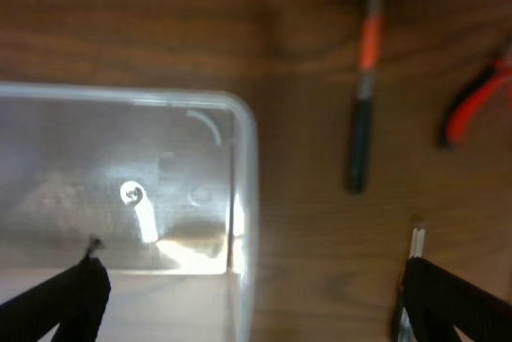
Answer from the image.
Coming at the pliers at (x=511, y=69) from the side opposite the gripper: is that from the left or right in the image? right
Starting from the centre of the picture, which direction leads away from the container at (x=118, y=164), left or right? right
